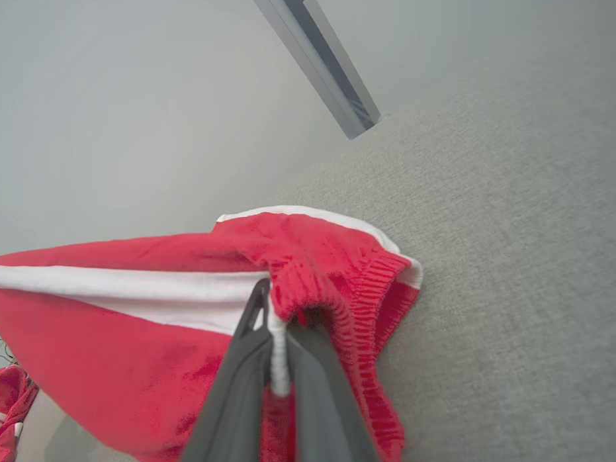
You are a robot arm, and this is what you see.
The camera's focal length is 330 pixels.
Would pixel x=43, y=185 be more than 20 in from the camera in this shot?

yes

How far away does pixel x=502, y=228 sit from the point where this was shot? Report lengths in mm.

161 mm

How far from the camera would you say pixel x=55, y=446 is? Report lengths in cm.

27.9 cm

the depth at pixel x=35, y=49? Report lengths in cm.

52.8 cm

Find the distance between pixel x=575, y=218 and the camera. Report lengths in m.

0.146 m

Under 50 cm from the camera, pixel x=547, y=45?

yes

